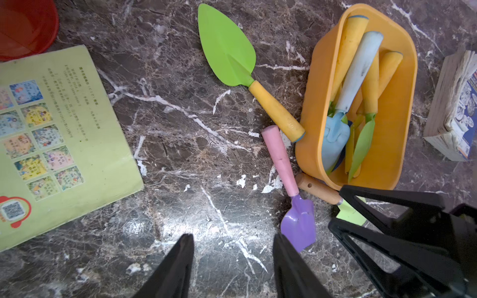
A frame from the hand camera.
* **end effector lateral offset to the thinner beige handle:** Right by 116 millimeters.
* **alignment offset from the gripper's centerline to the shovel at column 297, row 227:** Right by 97 millimeters, down by 125 millimeters.
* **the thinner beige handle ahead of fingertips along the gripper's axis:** 148 millimeters.
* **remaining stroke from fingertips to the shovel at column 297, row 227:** 112 millimeters.
